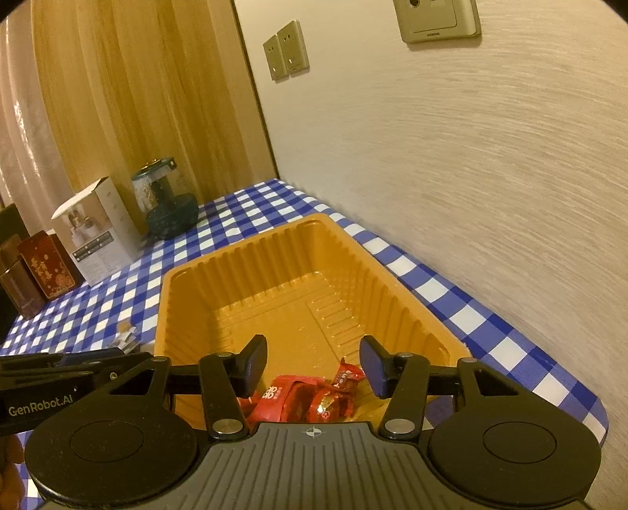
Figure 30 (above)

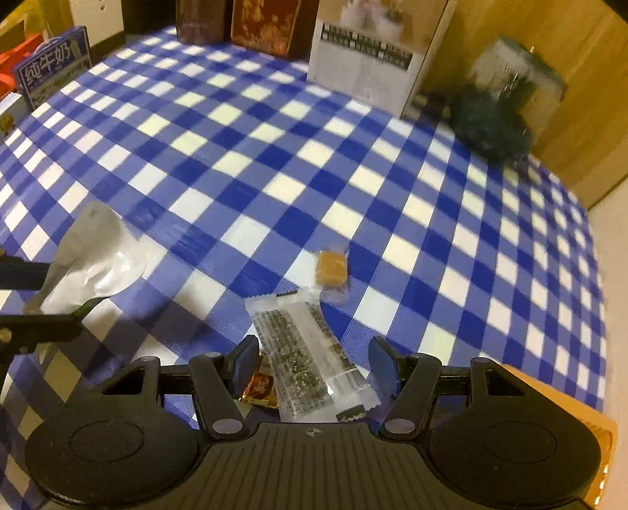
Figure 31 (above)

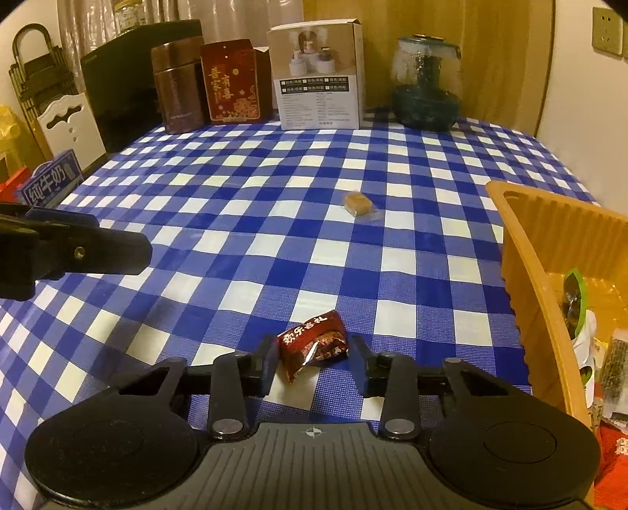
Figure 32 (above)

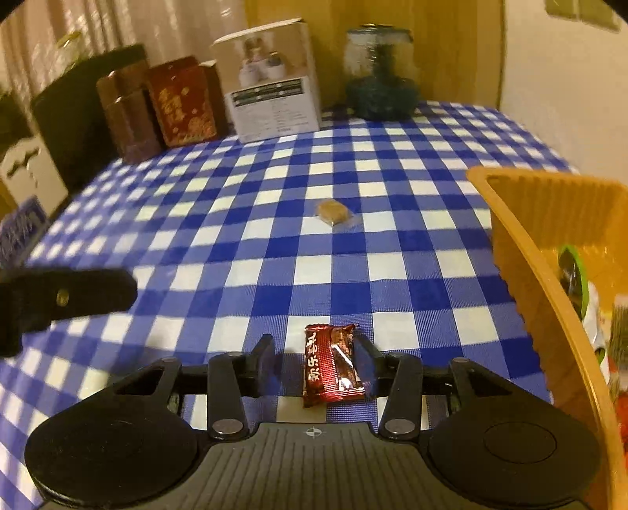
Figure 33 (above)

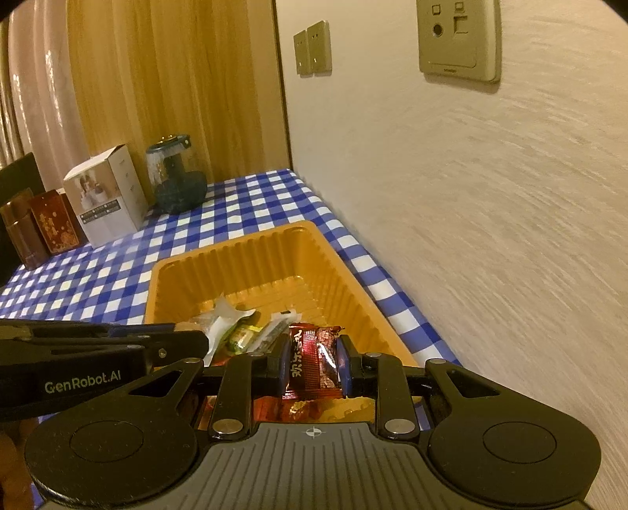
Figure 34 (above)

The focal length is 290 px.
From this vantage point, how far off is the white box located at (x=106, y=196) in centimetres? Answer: 49.9 cm.
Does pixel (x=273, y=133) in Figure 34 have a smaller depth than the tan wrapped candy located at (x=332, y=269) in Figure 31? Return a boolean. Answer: False
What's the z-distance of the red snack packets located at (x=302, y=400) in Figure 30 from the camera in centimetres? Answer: 21.3 cm.
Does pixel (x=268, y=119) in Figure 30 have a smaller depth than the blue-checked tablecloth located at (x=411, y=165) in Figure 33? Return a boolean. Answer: False
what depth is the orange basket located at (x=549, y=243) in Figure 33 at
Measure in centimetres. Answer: 19.8 cm.
